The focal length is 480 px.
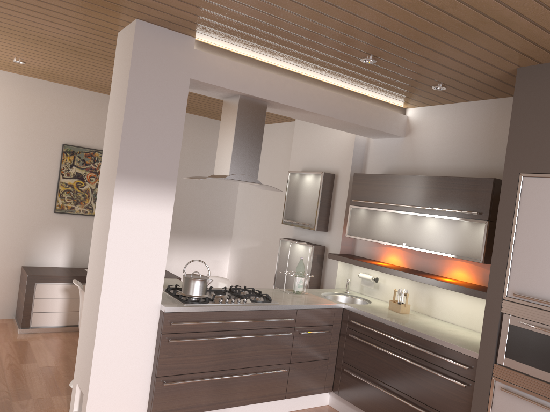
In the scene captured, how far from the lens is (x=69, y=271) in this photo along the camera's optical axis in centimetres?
538

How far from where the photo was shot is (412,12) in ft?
7.70

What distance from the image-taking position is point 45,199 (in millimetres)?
5425

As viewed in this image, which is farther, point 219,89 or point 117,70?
point 219,89

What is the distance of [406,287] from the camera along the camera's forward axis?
4199 mm

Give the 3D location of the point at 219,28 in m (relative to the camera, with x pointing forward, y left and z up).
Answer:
(2.92, 0.34, 1.09)

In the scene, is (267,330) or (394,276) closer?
(267,330)

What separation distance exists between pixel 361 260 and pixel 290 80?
1.75 metres

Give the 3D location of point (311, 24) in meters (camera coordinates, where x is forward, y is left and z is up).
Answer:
(2.67, -0.20, 1.02)

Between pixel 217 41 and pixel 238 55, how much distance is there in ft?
0.85

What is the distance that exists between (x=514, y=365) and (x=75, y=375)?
2.82m

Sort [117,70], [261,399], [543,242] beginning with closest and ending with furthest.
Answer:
1. [543,242]
2. [117,70]
3. [261,399]

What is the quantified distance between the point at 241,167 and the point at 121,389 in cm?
172

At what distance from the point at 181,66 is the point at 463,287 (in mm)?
2493

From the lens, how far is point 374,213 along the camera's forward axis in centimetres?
419

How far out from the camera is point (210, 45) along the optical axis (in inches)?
129

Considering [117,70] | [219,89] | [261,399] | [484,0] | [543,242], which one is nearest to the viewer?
[484,0]

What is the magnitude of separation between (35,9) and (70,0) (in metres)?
0.40

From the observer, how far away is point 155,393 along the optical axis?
3.14 metres

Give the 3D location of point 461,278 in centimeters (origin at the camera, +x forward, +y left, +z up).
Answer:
(377, -147, -58)

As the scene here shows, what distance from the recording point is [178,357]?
3207 millimetres

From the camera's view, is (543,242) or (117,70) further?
(117,70)

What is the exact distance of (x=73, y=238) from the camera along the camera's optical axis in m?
5.63
